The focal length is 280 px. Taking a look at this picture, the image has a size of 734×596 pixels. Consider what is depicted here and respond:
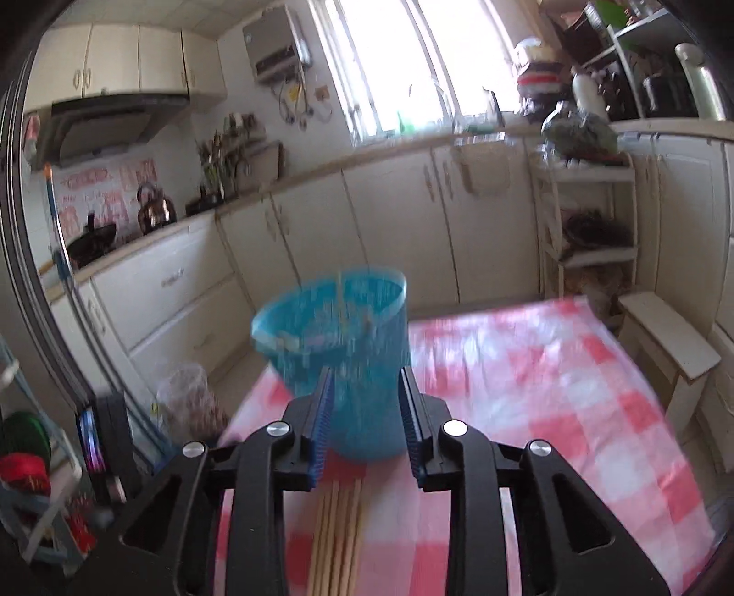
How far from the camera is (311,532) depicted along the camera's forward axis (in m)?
0.197

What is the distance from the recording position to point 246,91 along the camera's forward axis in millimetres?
1409

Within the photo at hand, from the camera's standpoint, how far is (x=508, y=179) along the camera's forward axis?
2.723 feet

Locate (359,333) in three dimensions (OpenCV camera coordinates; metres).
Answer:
(-0.005, 0.018, 0.188)

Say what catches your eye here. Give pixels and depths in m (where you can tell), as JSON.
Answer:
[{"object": "white stool", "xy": [665, 339]}, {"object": "shelf rack", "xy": [592, 206], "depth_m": 0.810}, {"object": "holder", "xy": [340, 330]}]

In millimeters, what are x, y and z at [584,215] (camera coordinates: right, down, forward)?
(837, -352, 803)

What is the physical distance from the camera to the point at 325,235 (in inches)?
49.05

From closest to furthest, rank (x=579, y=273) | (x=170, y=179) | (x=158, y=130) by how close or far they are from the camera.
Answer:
1. (x=579, y=273)
2. (x=158, y=130)
3. (x=170, y=179)

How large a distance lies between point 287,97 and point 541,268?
5.830 ft

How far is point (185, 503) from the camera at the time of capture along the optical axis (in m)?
0.044

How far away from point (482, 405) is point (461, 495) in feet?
0.893

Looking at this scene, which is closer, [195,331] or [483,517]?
[483,517]

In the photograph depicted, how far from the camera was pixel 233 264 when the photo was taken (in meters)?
1.438

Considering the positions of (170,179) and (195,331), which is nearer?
(195,331)

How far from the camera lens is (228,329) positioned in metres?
1.371

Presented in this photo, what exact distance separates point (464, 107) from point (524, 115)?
1.196 ft

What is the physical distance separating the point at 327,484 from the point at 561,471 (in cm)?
26.0

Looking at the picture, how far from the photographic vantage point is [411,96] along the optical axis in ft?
4.276
